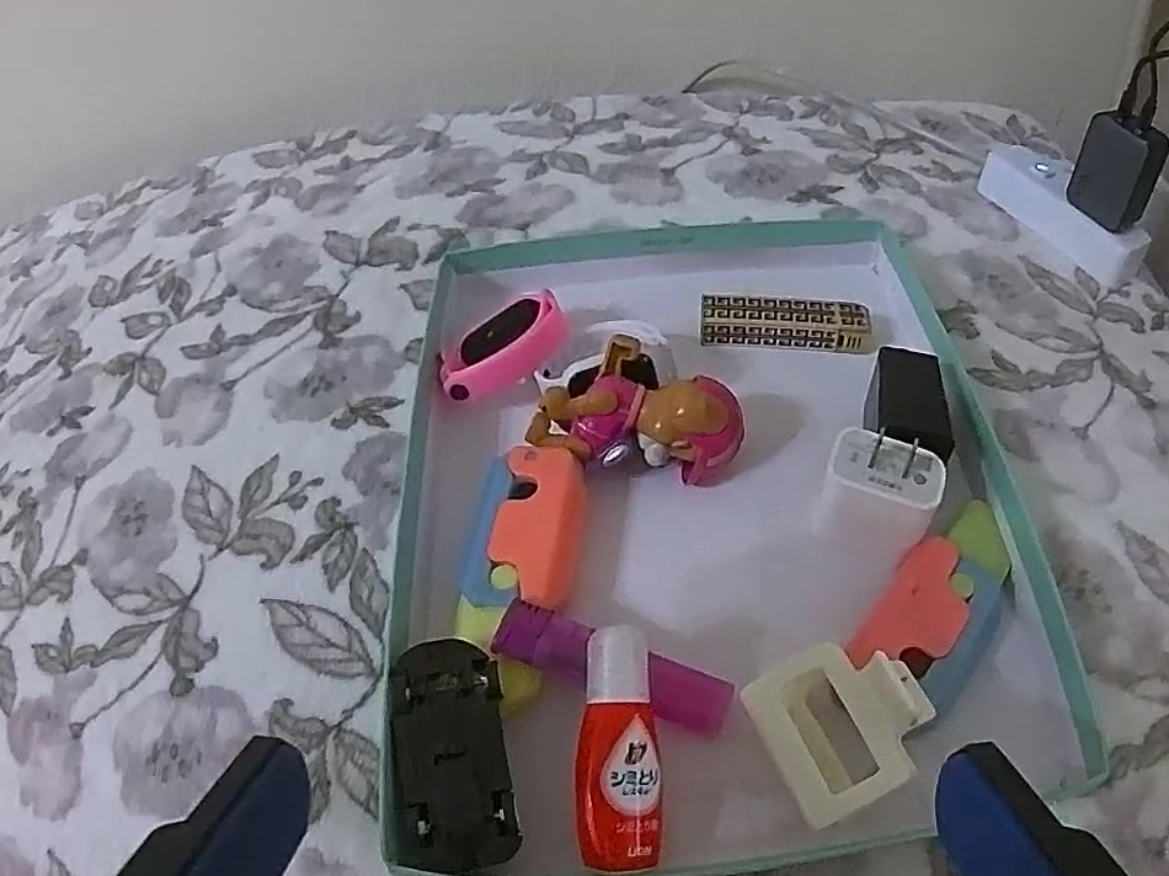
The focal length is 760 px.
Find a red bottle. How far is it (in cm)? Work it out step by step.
Pixel: (619, 784)
Opposite edges: (577, 749), (657, 749)
Apparent span = 657 - 577 = 80 px
True span ≈ 2.4 cm
Depth = focal length * true span / apparent span = 760 * 2.4 / 80 = 22.8 cm
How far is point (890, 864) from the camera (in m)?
0.217
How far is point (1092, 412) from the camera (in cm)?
31.5
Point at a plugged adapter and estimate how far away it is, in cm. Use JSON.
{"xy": [1119, 163], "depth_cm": 32.2}
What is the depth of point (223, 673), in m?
0.271
